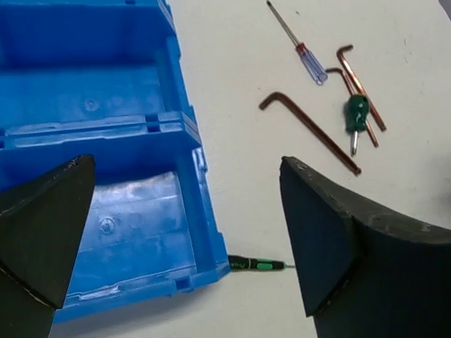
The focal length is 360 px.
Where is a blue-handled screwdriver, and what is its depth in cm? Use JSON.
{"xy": [310, 62], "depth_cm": 57.7}
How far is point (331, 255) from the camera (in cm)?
9.0
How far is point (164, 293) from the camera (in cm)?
30.2
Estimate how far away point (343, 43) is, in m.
0.629
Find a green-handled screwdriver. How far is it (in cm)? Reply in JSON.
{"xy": [357, 109], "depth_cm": 54.7}
